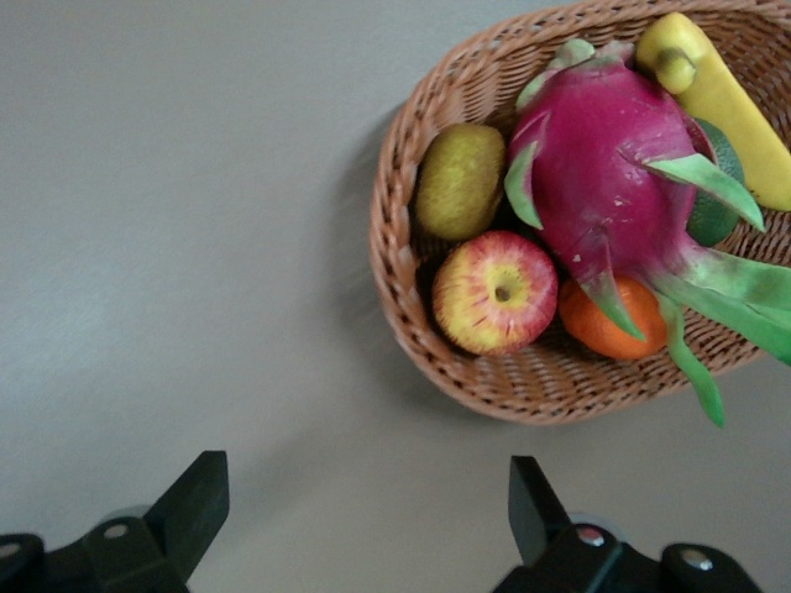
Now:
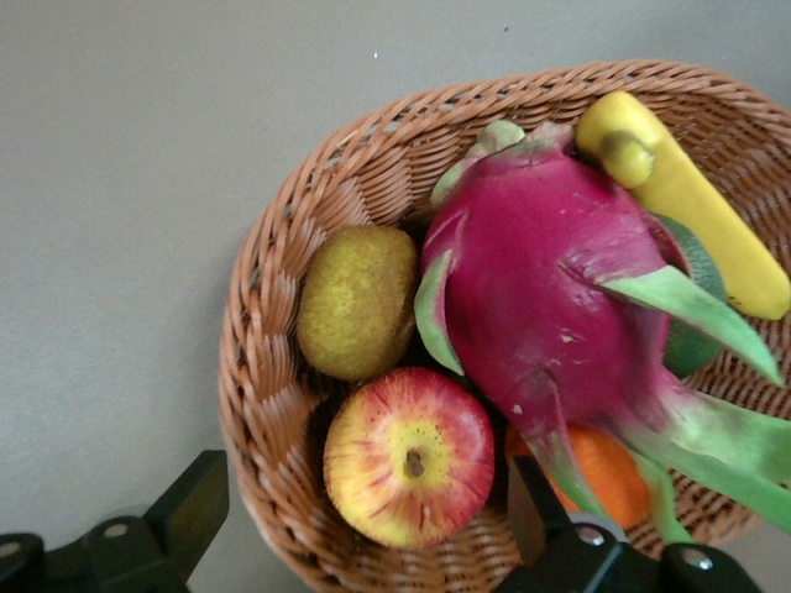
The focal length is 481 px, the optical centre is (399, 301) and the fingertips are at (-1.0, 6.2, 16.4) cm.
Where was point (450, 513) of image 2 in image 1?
[527, 325]
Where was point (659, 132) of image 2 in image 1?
[704, 48]
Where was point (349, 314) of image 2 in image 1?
[460, 188]
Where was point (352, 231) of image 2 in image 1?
[461, 127]
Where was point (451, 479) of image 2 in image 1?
[529, 304]
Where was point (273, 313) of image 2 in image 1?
[405, 187]
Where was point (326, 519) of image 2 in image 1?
[435, 335]
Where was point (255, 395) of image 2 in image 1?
[396, 243]
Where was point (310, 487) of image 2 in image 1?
[424, 313]
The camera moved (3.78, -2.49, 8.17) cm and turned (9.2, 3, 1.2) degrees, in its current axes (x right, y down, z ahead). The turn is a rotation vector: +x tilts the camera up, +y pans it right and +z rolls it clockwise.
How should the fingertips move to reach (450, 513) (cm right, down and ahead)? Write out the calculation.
In image 1: (527, 325)
Lens distortion: small
With the camera's turn undone = (527, 325) rotated by (-9.2, -3, -1.2) degrees = (504, 400)
Disparity in y = 400 − 513 = -113 px
Pixels from centre = 400 − 301 = 99 px
Depth = (focal length × move down − pixels from centre × move ahead) / disparity = (481 × (-2.49) − 99 × 8.17) / (-113) = (-1197.69 − 808.83) / (-113) = -2006.52 / (-113) = 17.8 cm
Right of the camera = (x − centre x) × depth / focal length = (450 − 399) × 17.8 / 481 = 1.9 cm
Down from the camera = (y − centre y) × depth / focal length = (513 − 301) × 17.8 / 481 = 7.8 cm
Offset = (right, down, depth) − fingertips = (1.9, 7.8, 17.8) − (-1.0, 6.2, 16.4) = (2.9, 1.6, 1.4) cm
Would closing now pinch that exact spot? no
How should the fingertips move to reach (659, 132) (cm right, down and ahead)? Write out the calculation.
In image 1: (704, 48)
Lens distortion: small, but the parallax is too slight for a reliable depth
Depth by eye ≈ 21.3 cm
Right of the camera ≈ 11.7 cm
Down from the camera ≈ -7.6 cm
Offset = (right, down, depth) − fingertips = (11.7, -7.6, 21.3) − (-1.0, 6.2, 16.4) = (12.7, -13.8, 4.9) cm
Would closing now pinch that exact spot? no
